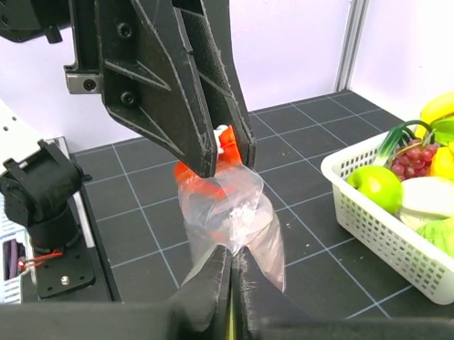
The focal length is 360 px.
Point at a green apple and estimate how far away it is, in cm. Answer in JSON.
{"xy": [377, 182], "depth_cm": 47.6}
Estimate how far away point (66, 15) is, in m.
0.247
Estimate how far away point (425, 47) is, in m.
0.746
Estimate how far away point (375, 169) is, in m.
0.490
